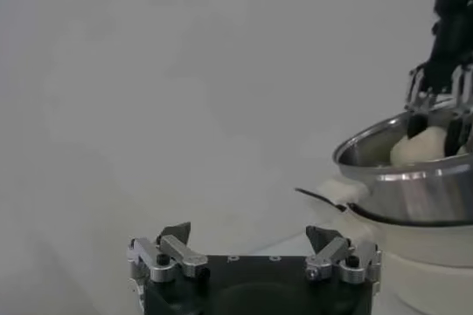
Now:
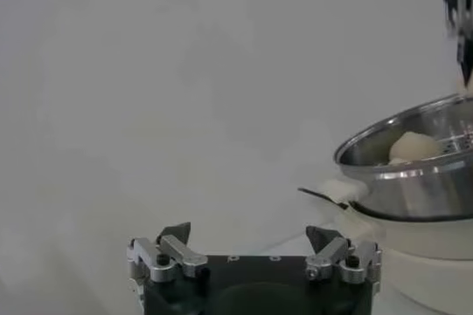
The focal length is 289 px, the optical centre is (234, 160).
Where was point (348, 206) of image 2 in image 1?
[346, 208]
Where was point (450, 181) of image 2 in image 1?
[454, 184]
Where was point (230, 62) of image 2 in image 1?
[229, 57]
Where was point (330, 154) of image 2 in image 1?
[329, 153]
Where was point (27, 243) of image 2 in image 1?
[17, 237]
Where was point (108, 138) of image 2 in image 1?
[103, 132]
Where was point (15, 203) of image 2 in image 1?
[5, 197]
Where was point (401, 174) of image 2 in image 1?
[403, 176]
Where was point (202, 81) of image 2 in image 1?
[200, 76]
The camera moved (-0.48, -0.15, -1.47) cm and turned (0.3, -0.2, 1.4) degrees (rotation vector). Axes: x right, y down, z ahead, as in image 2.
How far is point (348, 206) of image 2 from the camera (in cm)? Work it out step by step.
Same point in image 1: (346, 208)
Lens distortion: small
Without the rotation = (346, 208) rotated by (-0.3, 0.2, -1.4) degrees = (348, 207)
Shift in y = 207 - 206 = 1 px, too small to triangulate
Depth ~ 44.8 cm
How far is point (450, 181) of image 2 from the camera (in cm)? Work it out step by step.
Same point in image 1: (454, 184)
Lens distortion: small
Without the rotation = (454, 184) rotated by (-0.3, 0.2, -1.4) degrees = (456, 180)
Shift in x = 456 - 450 = 6 px, too small to triangulate
Depth ~ 30.5 cm
